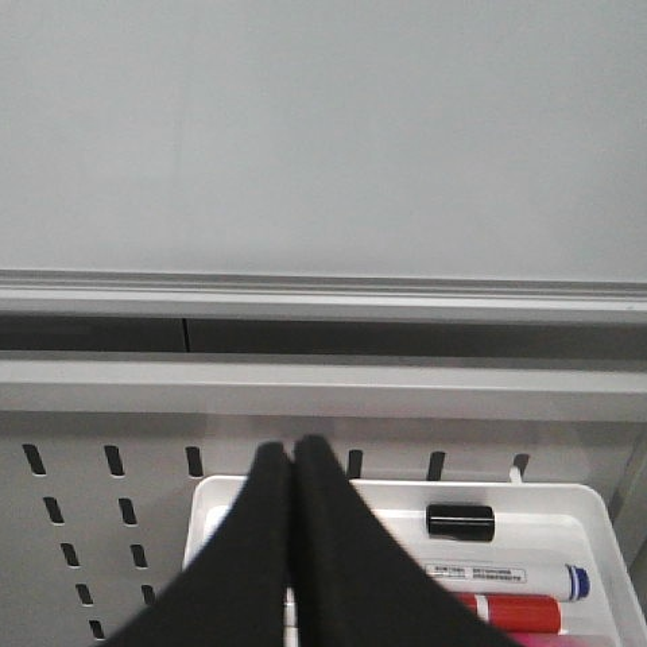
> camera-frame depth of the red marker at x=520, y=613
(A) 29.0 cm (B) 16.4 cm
(A) 29.0 cm
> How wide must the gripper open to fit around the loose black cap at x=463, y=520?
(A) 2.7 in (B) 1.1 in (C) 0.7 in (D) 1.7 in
(C) 0.7 in
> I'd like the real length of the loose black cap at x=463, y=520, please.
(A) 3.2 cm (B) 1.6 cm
(A) 3.2 cm
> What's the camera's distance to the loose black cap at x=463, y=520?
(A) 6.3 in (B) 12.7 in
(B) 12.7 in
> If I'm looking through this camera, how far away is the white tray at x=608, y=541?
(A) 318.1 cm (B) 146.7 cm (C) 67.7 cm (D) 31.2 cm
(D) 31.2 cm
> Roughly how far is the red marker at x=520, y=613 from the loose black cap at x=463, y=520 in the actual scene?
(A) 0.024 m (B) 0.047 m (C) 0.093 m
(B) 0.047 m
